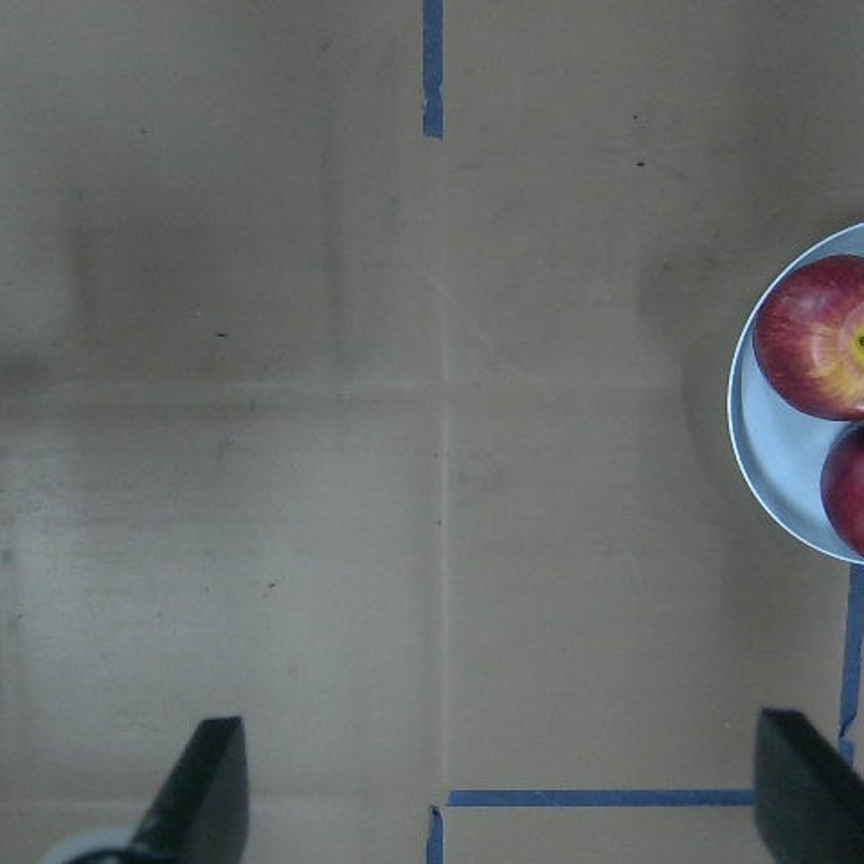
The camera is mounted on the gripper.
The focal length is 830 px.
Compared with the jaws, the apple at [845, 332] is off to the right.
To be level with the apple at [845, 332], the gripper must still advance 22.6 centimeters.
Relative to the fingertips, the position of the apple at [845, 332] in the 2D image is higher.
